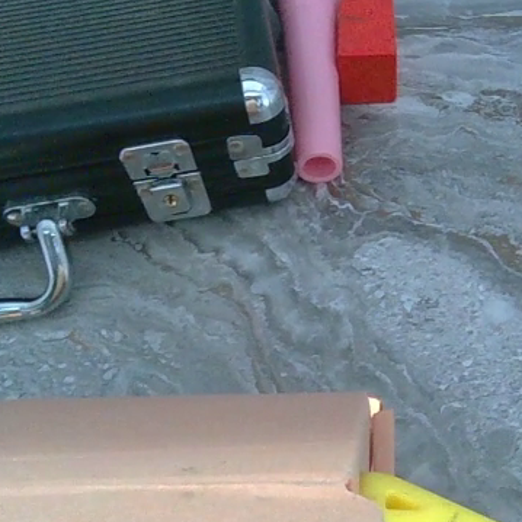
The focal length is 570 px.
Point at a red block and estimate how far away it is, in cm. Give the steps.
Location: (365, 60)
Edges: (338, 48), (396, 48)
Size in the image = 396 - 338 = 58 px
True size ~ 2.9 cm
Depth = focal length * true size / size in the image = 570 * 2.9 / 58 = 28.5 cm
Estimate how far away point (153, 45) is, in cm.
23.3
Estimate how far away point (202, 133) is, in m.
0.219
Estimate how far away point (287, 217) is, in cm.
26.1
